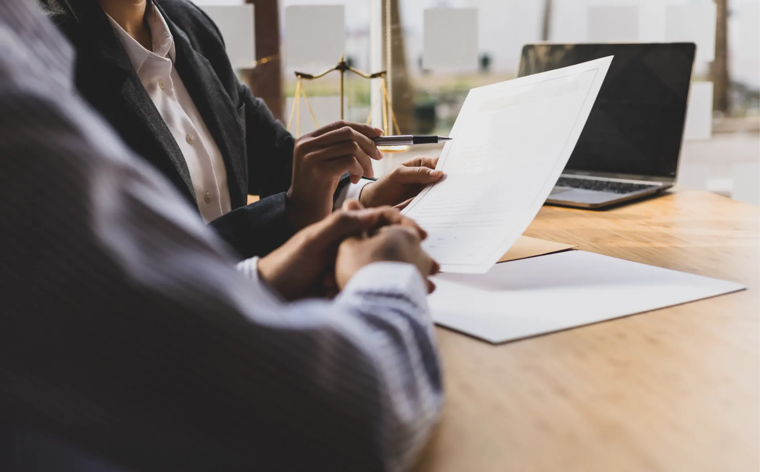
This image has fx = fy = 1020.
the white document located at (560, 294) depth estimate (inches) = 36.3
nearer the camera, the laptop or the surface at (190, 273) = surface at (190, 273)
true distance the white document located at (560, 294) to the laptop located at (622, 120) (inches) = 24.3
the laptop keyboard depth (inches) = 56.8
